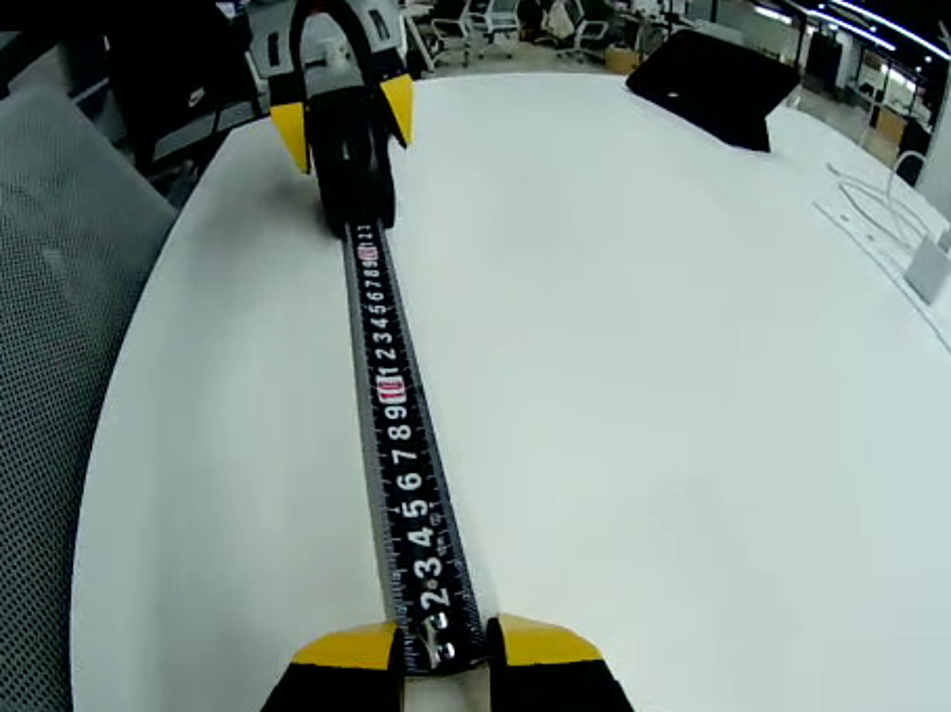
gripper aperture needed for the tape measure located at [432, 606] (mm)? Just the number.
25
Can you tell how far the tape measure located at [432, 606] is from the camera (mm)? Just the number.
121
